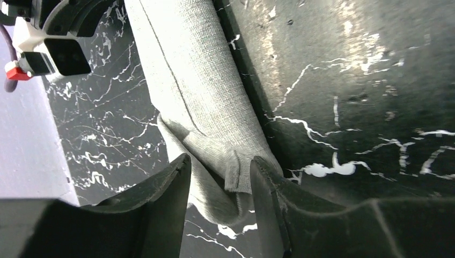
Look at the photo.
For the fingers to line up with the soft light-grey woven cloth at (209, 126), the hand should shift 0.7 cm to the left.
Looking down the gripper's axis, the fingertips are behind the soft light-grey woven cloth by 2.3 cm.
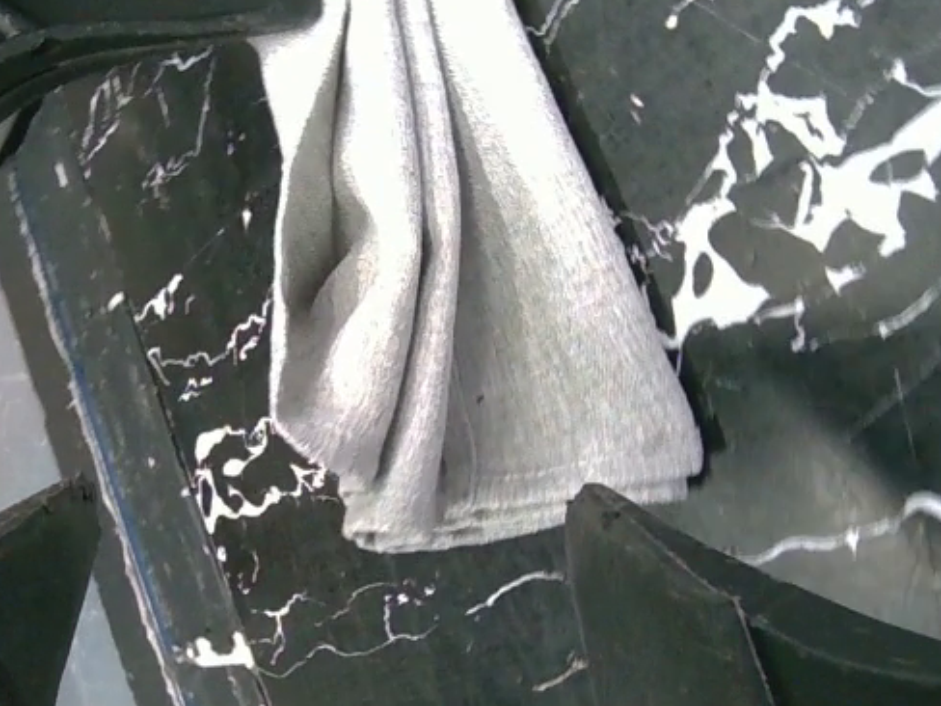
For the fingers to line up with the soft light-grey woven cloth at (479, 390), the hand should shift 3.7 cm to the right.
Looking down the gripper's axis, the fingertips are behind the soft light-grey woven cloth by 5.9 cm.
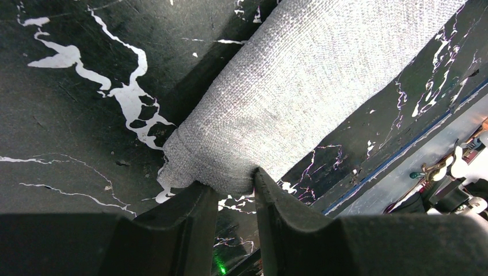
For the fingers to line up with the soft light-grey woven cloth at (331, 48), the hand should shift 3.9 cm to the right.
Looking down the gripper's axis, the fingertips are behind the soft light-grey woven cloth by 0.9 cm.
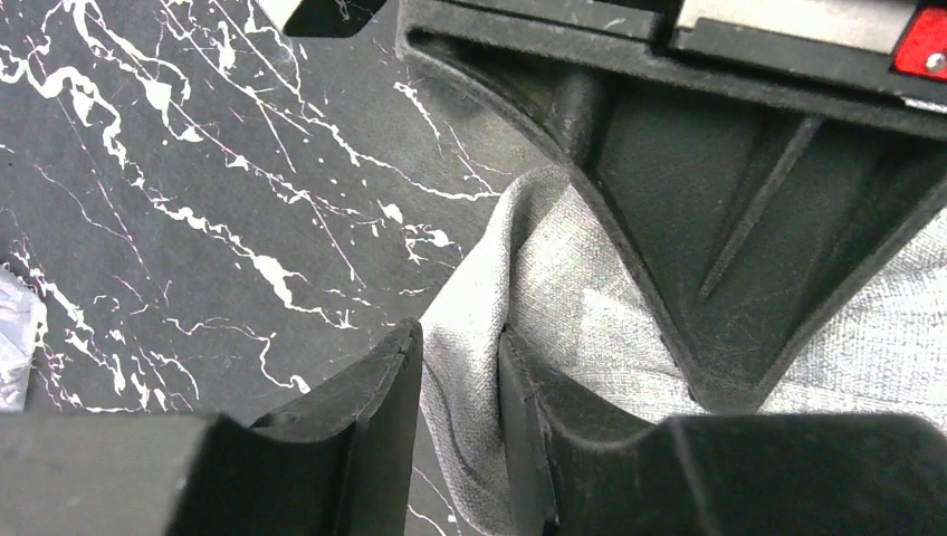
For the fingers to line up with the cloth at (541, 279), the hand should shift 2.7 cm to the right.
Looking down the gripper's axis, the fingertips are behind the cloth at (541, 279) by 1.5 cm.
